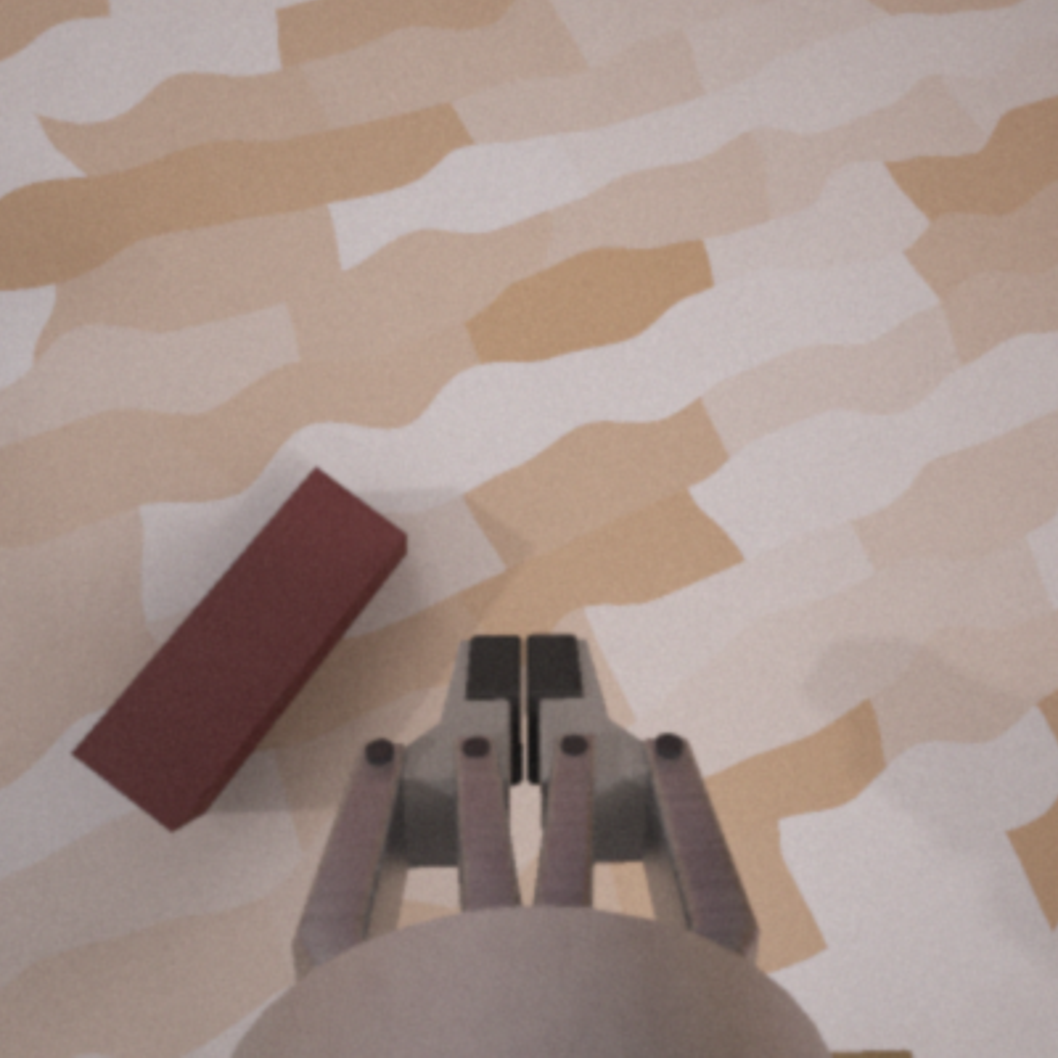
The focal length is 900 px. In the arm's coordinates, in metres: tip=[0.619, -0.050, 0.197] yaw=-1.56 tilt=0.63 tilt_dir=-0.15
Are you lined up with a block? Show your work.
Block: at (244, 651)
Going straight down, the gripper lands at: (482, 683)
Error right in the image ≈ -0.065 m
Error up in the image ≈ 0.008 m
Image right, in the arm's axes = (cos(yaw), sin(yaw)) = (cos(-1.56), sin(-1.56)) = (0.011, -1.000)
Image up, in the arm's axes = (-sin(yaw), cos(yaw)) = (1.000, 0.011)
Move = error right × image right + error up × image up = -0.065 × (0.011, -1.000) + 0.008 × (1.000, 0.011) = (0.007, 0.065) m
Goal = tip + move = (0.619, -0.050) + (0.007, 0.065) = (0.626, 0.015) m
Distance to move = √(0.007² + 0.065²) = 0.065 m
Lined up (within 0.02 m)? 0.065 ≥ 0.02, so no
